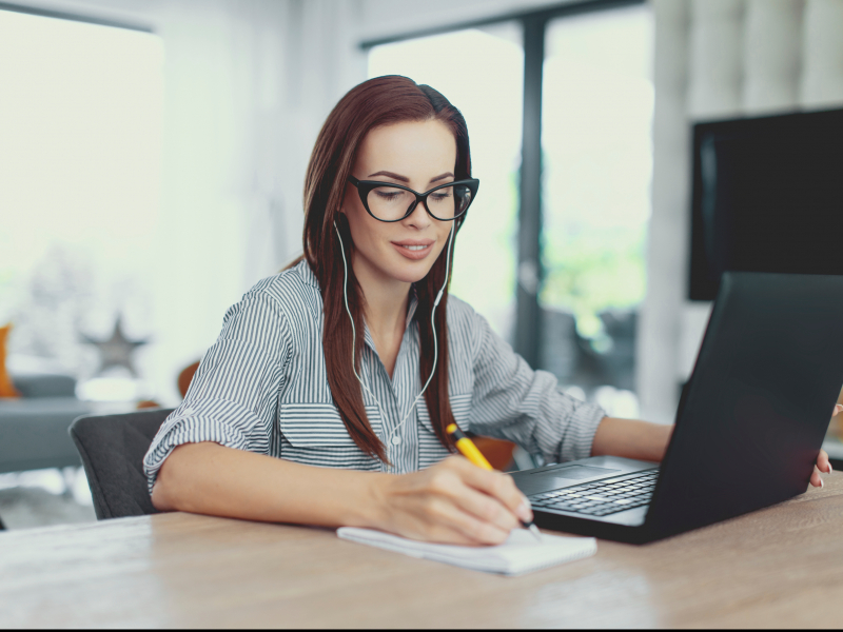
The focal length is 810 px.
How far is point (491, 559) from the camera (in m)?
0.659
